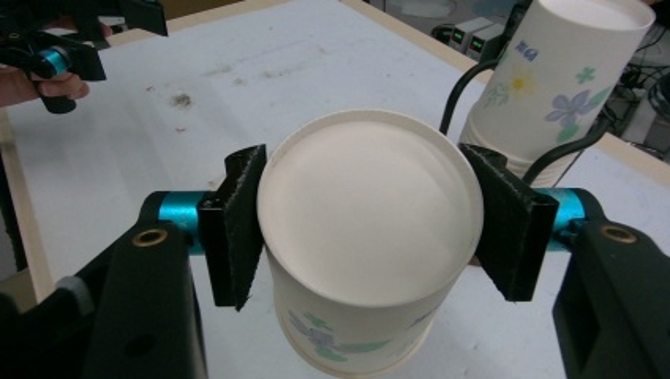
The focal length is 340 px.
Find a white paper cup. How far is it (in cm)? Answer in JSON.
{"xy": [370, 217], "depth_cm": 8.8}
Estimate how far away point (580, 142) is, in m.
0.19
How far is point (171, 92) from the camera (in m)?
0.42
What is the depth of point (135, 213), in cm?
30.4
